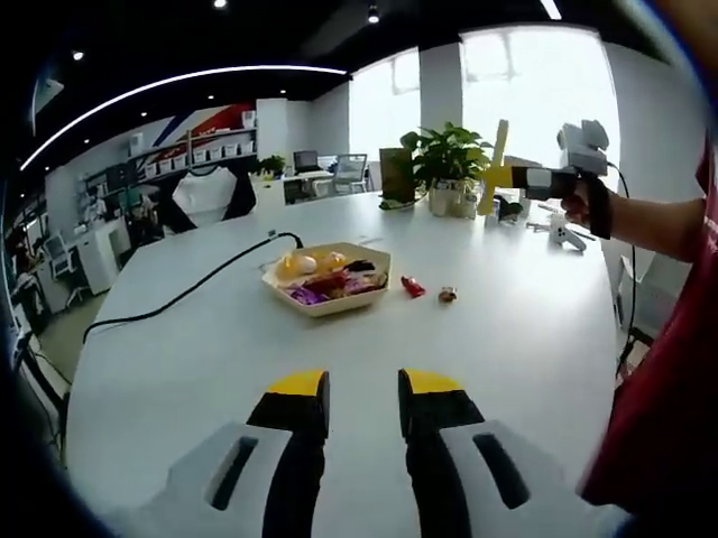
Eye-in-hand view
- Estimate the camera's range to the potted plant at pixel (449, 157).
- 0.759 meters
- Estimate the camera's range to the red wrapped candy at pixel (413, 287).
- 0.360 meters
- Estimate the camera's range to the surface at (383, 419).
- 0.177 meters
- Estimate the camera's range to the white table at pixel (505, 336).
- 0.261 meters
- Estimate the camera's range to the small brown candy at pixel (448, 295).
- 0.339 meters
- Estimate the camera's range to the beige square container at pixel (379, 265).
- 0.411 meters
